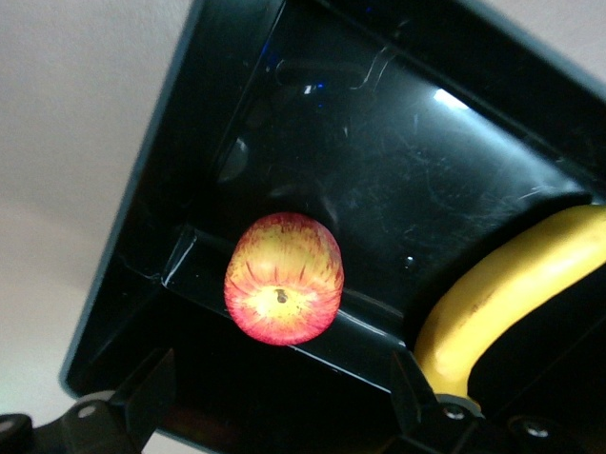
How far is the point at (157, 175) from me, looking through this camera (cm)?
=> About 16.0cm.
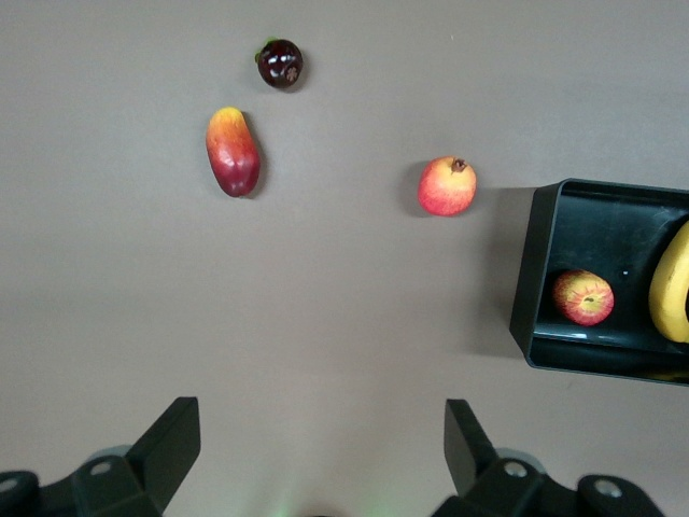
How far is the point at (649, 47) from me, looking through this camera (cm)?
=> About 55.2cm.
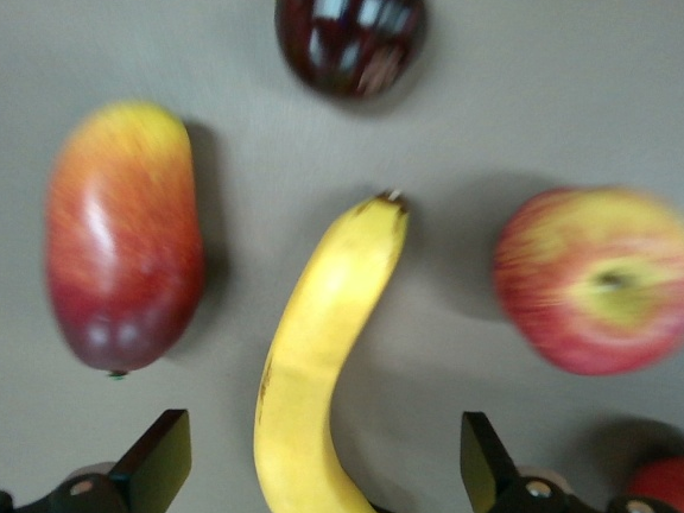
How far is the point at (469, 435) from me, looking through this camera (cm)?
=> About 13.8cm.
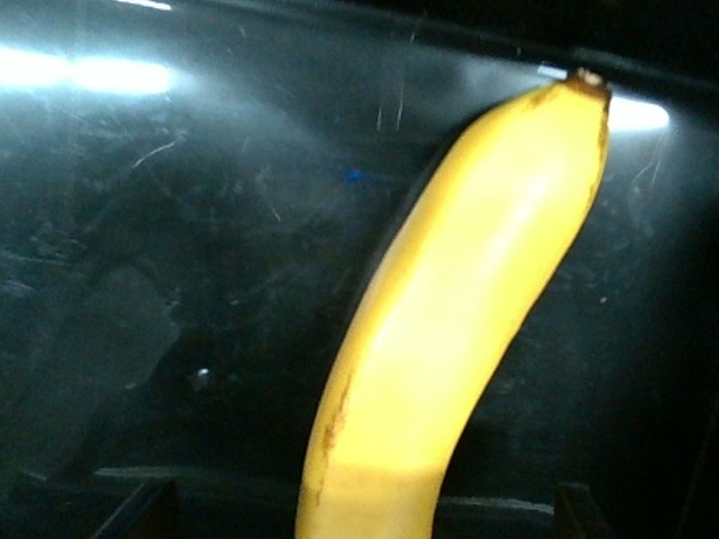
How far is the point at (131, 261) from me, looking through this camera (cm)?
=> About 18.2cm.
